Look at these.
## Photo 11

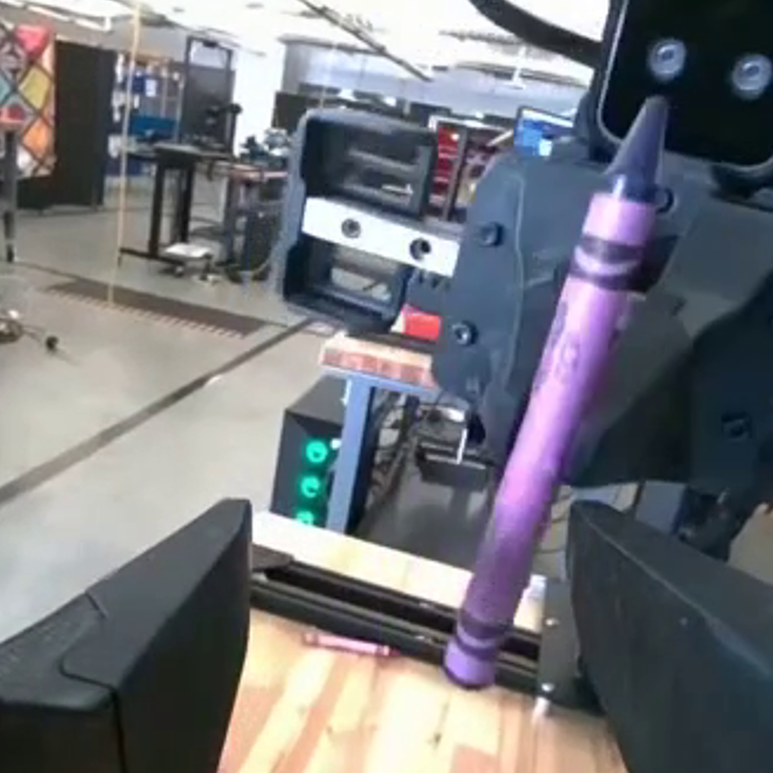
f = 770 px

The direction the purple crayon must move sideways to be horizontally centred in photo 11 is left.
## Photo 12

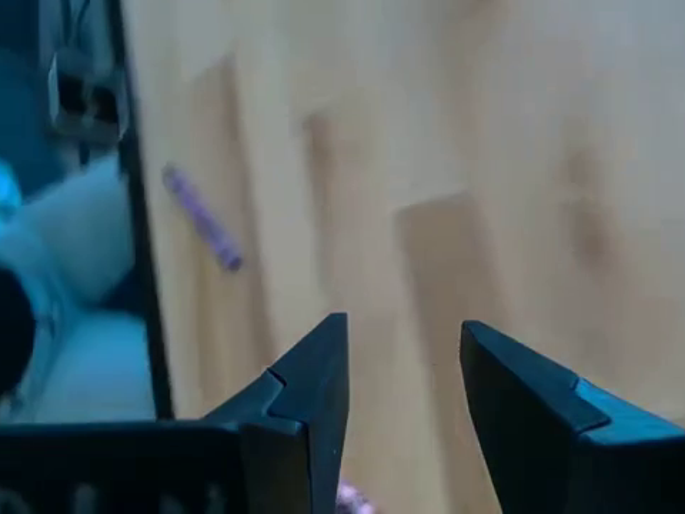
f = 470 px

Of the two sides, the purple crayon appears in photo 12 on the left.
